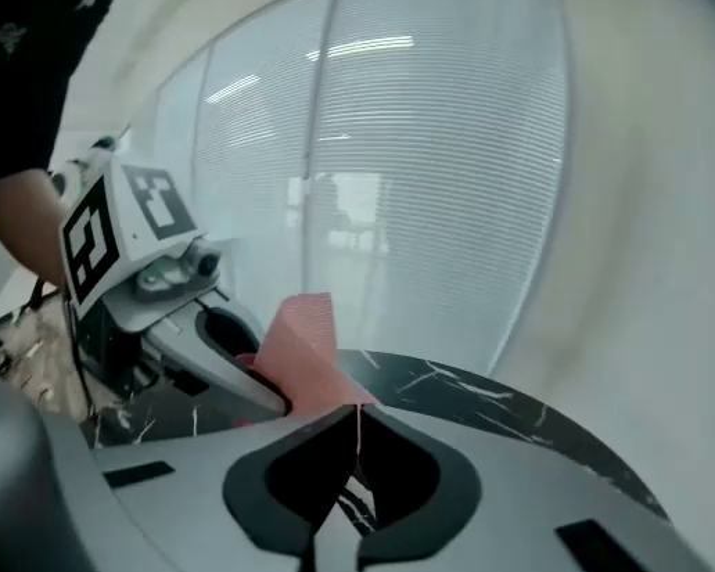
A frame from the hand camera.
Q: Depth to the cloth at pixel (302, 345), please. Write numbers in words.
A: One hundred twenty-three millimetres.
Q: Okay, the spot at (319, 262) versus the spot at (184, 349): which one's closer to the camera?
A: The spot at (184, 349).
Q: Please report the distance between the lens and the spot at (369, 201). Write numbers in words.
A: Nine hundred three millimetres.
